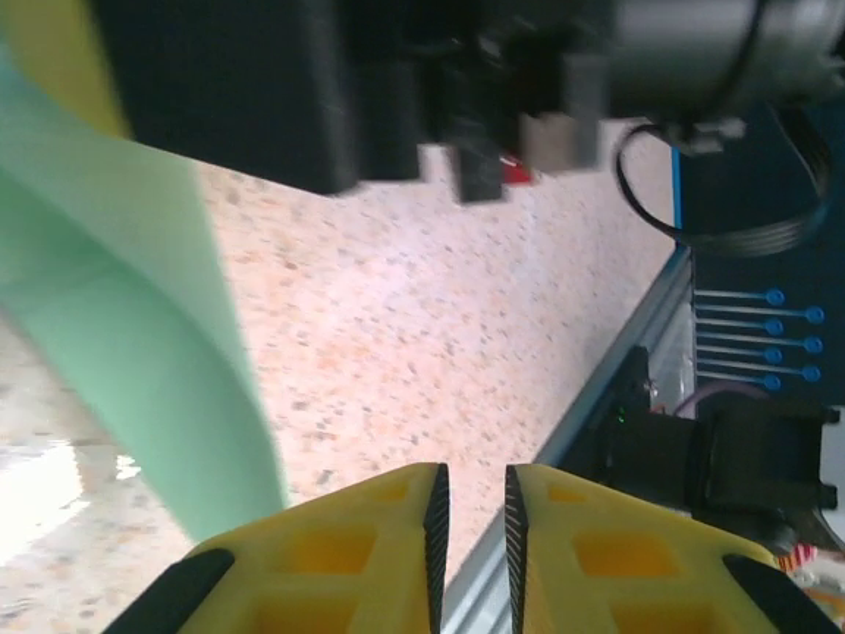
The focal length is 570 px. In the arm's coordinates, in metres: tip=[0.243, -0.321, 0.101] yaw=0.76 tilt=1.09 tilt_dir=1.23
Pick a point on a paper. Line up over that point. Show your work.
Paper: pixel (134, 355)
Spot straight below the gripper: (159, 407)
Offset right in the picture ≈ -0.005 m
Offset up in the picture ≈ 0.013 m
Picture right, in the arm's axes = (cos(yaw), sin(yaw)) = (cos(0.76), sin(0.76)) = (0.725, 0.689)
Picture up, in the arm's axes = (-sin(yaw), cos(yaw)) = (-0.689, 0.725)
Move = offset right * picture right + offset up * picture up = -0.005 * (0.725, 0.689) + 0.013 * (-0.689, 0.725) = (-0.013, 0.006) m
Target = tip + move = (0.243, -0.321) + (-0.013, 0.006) = (0.230, -0.315) m
Length of the move = sqrt((-0.013)^2 + 0.006^2) = 0.014 m
Lined up before moving (within 0.02 m)? 0.014 < 0.02, so yes
